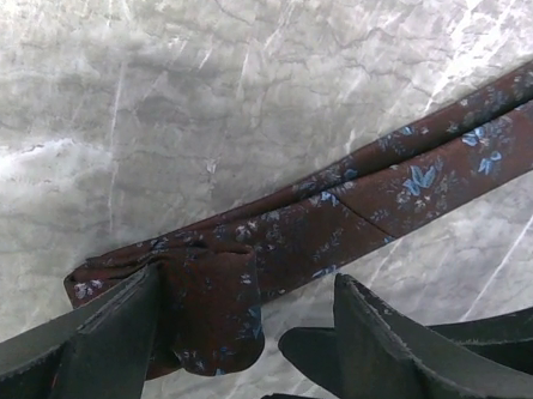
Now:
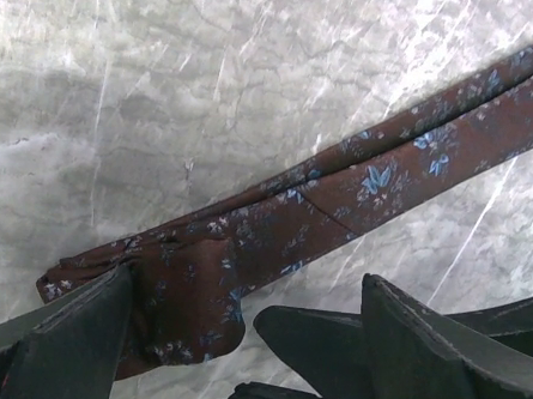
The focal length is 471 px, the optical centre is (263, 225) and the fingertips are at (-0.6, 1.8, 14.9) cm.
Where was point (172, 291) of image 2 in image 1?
[190, 301]
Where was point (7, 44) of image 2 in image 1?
[18, 49]
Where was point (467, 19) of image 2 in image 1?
out of view
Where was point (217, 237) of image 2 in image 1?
[238, 249]
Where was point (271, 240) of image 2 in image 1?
[302, 244]
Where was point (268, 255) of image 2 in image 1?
[299, 260]
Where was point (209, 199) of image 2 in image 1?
[233, 202]
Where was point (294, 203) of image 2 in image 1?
[328, 206]
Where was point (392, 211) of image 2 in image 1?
[435, 213]
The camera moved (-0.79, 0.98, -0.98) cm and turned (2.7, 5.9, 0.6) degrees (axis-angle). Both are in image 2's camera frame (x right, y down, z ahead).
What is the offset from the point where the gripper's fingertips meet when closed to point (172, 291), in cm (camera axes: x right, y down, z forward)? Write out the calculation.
Same point in image 1: (190, 301)
Lens distortion: small
With the camera's turn undone = (190, 301) rotated by (-2.7, -5.9, -0.6) degrees = (139, 327)
Parallax in y = 327 - 291 = 36 px
Pixels from centre = 327 - 225 = 102 px
Depth = (focal length × move down - pixels from centre × move ahead) / parallax = (471 × 0.98 - 102 × (-0.98)) / 36 = (461.58 - (-99.96)) / 36 = 561.54 / 36 = 15.6 cm
Right of the camera = (x - centre x) × depth / focal length = (172 - 263) × 15.6 / 471 = -3.0 cm
Down from the camera = (y - centre y) × depth / focal length = (291 - 225) × 15.6 / 471 = 2.2 cm
From the fingertips = (right, down, depth) - fingertips = (-3.0, 2.2, 15.6) - (-0.6, 1.8, 14.9) = (-2.4, 0.4, 0.7) cm
Would closing now pinch that exact spot? maybe
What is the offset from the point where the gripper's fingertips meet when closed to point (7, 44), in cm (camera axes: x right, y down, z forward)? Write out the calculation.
Same point in image 1: (18, 49)
Lens distortion: small
With the camera's turn undone = (18, 49) rotated by (-2.7, -5.9, -0.6) degrees = (-44, 67)
Parallax in x = -44 - 7 = -51 px
Pixels from centre = -44 - 263 = -307 px
Depth = (focal length × move right - pixels from centre × move ahead) / parallax = (471 × (-0.79) - (-307) × (-0.98)) / (-51) = (-372.09 - 300.86) / (-51) = -672.95 / (-51) = 13.2 cm
Right of the camera = (x - centre x) × depth / focal length = (7 - 263) × 13.2 / 471 = -7.2 cm
Down from the camera = (y - centre y) × depth / focal length = (44 - 225) × 13.2 / 471 = -5.1 cm
From the fingertips = (right, down, depth) - fingertips = (-7.2, -5.1, 13.2) - (-0.6, 1.8, 14.9) = (-6.6, -6.9, -1.7) cm
Would closing now pinch that exact spot? no
